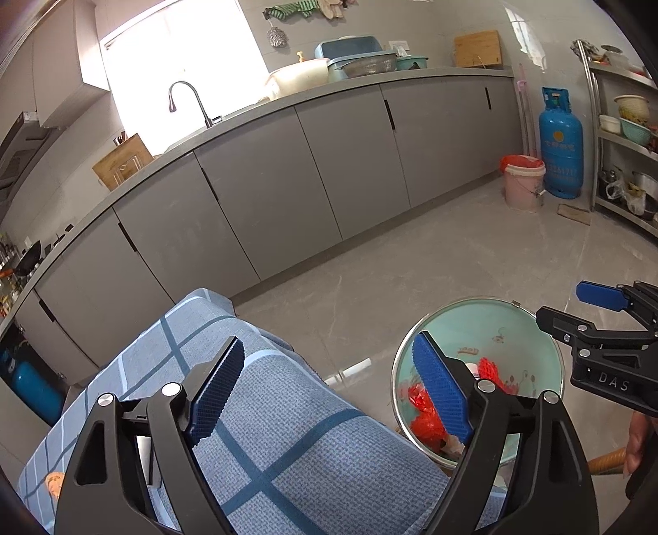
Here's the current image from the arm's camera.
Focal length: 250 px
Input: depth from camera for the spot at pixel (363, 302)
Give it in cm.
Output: It's 96 cm away.
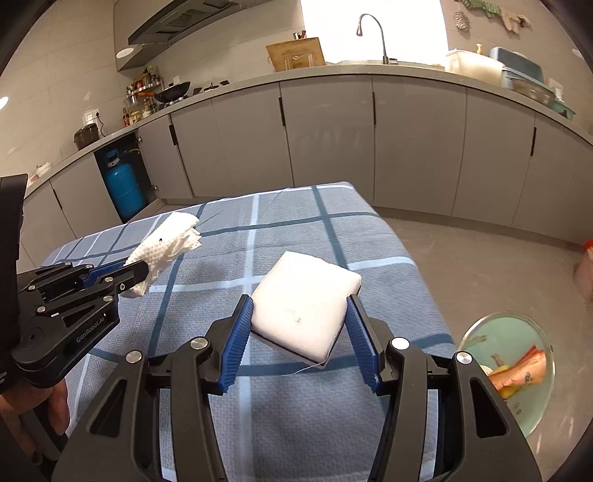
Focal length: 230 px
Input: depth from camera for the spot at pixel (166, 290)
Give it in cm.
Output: It's 25 cm away.
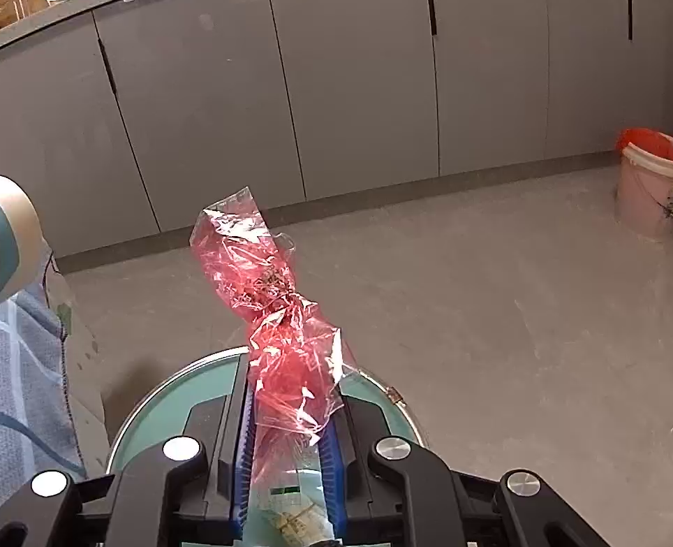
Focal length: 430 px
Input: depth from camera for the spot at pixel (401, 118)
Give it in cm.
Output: It's 112 cm away.
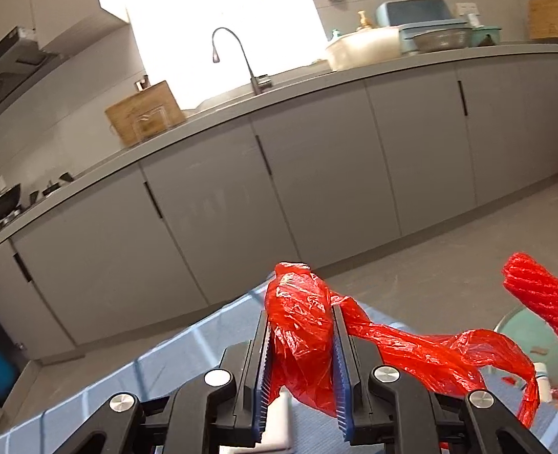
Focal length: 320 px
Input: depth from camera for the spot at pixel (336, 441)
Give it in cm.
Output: It's 22 cm away.
